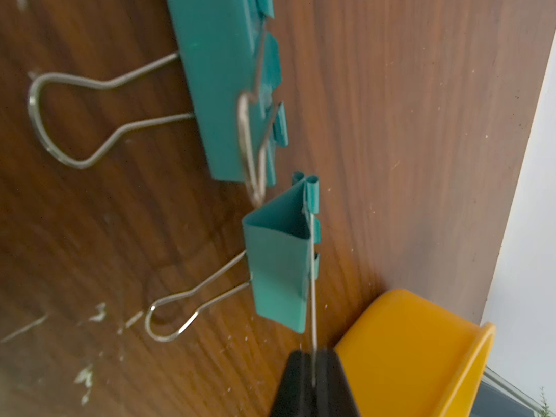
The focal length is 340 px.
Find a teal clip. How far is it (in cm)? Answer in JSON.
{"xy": [279, 265], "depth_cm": 10.8}
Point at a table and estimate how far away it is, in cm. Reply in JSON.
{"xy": [428, 41], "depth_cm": 18.3}
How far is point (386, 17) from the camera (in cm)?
14.8
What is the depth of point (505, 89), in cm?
31.6
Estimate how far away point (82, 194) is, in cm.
8.1
